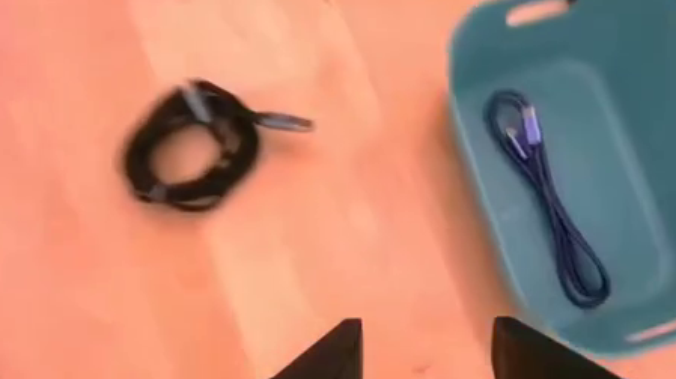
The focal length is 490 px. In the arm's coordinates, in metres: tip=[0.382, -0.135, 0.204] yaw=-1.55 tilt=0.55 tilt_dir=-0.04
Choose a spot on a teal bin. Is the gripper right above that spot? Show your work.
Teal bin: pixel (666, 190)
Spot straight below the gripper: (383, 343)
Offset right in the picture ≈ 0.183 m
Offset up in the picture ≈ 0.097 m
Picture right, in the arm's axes = (cos(yaw), sin(yaw)) = (cos(-1.55), sin(-1.55)) = (0.021, -1.000)
Picture up, in the arm's axes = (-sin(yaw), cos(yaw)) = (1.000, 0.021)
Move = offset right · picture right + offset up · picture up = 0.183 · (0.021, -1.000) + 0.097 · (1.000, 0.021) = (0.101, -0.181) m
New position = tip + move = (0.382, -0.135) + (0.101, -0.181) = (0.483, -0.316) m
Length of the move = √(0.101² + (-0.181)²) = 0.207 m
Lined up (within 0.02 m)? 0.207 ≥ 0.02, so no
